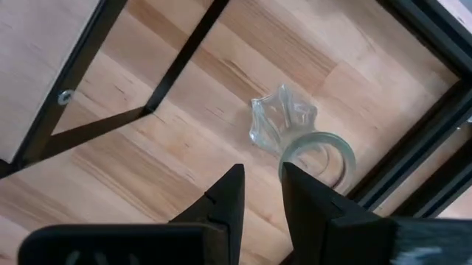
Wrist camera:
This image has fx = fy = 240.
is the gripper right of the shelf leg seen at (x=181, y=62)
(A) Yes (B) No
A
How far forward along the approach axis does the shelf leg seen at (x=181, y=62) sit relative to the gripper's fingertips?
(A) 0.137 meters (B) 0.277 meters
A
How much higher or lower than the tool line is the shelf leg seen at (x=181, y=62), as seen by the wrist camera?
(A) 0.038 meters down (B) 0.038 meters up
B
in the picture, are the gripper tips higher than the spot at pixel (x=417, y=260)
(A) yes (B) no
A
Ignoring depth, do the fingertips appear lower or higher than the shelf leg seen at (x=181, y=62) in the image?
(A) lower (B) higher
A
